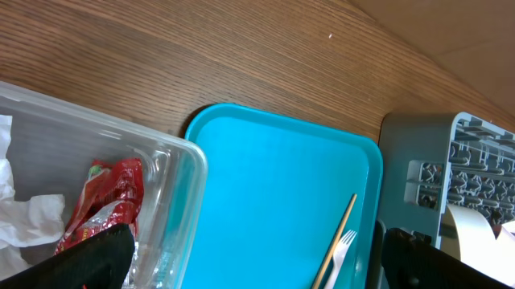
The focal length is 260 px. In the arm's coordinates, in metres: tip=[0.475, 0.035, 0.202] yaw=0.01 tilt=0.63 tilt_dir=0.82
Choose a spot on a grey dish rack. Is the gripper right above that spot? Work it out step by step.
Grey dish rack: pixel (447, 152)
Going straight down, the gripper lands at: (191, 188)
Error right in the picture ≈ 0.323 m
Error up in the picture ≈ 0.023 m
Picture right, in the arm's axes = (cos(yaw), sin(yaw)) = (cos(0.01), sin(0.01)) = (1.000, 0.010)
Picture up, in the arm's axes = (-sin(yaw), cos(yaw)) = (-0.010, 1.000)
Move = error right * picture right + error up * picture up = 0.323 * (1.000, 0.010) + 0.023 * (-0.010, 1.000) = (0.323, 0.026) m
Goal = tip + move = (0.475, 0.035) + (0.323, 0.026) = (0.798, 0.061) m
Length of the move = sqrt(0.323^2 + 0.026^2) = 0.324 m
Lined up (within 0.02 m)? 0.324 >= 0.02, so no
